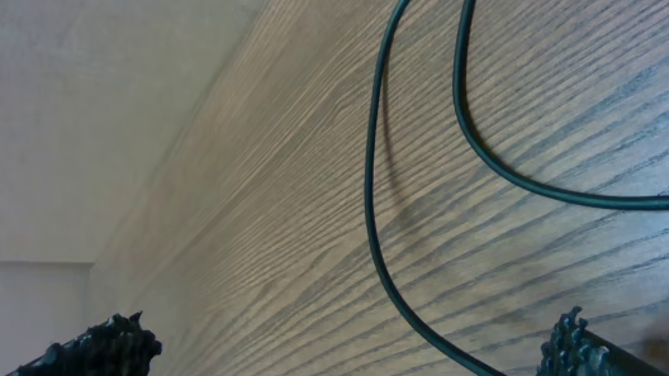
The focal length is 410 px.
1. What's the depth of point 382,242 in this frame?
228 mm
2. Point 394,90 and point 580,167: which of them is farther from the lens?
point 394,90
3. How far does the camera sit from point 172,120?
532 mm
